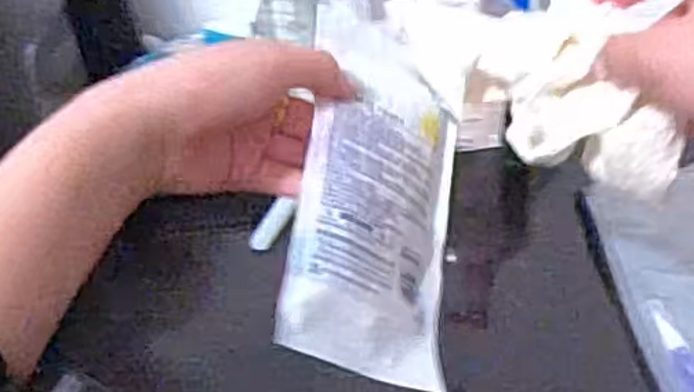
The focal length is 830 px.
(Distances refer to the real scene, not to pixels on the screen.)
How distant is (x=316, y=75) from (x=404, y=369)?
0.454 feet

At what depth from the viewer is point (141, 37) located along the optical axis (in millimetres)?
659

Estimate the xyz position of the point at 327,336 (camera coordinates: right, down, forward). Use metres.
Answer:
(-0.008, 0.059, 0.349)

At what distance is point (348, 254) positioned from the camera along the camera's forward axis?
1.189ft

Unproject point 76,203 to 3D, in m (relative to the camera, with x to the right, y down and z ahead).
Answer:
(-0.096, 0.003, 0.297)

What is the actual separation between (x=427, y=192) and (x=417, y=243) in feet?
0.096

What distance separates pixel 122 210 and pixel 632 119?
0.206 meters

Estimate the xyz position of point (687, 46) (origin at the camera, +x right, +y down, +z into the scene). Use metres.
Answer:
(0.118, -0.052, 0.286)

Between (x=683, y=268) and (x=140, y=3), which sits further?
(x=140, y=3)

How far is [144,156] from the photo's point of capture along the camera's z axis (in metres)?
0.326

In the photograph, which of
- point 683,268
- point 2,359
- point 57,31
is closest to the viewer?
point 2,359

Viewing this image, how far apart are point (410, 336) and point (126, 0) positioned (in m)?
0.395

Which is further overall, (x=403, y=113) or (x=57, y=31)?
(x=57, y=31)

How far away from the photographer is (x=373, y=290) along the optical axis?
36.9cm

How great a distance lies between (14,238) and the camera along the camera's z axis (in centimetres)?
28.0

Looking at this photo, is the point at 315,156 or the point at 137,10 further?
the point at 137,10

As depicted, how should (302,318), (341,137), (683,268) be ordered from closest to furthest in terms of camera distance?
1. (302,318)
2. (341,137)
3. (683,268)

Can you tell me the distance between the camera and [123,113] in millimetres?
319

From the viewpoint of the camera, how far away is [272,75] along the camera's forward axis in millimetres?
360

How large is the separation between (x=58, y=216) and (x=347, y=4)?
323 millimetres

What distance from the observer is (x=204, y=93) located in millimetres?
342

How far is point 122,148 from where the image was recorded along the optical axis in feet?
1.033

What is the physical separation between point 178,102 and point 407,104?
0.413 ft
